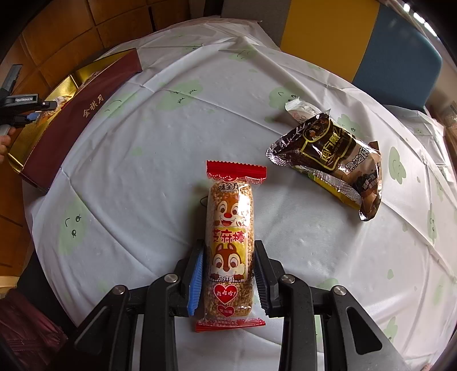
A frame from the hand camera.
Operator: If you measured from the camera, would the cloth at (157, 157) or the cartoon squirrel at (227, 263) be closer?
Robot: cartoon squirrel
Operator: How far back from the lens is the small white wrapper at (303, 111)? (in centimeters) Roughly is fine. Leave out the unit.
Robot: 16
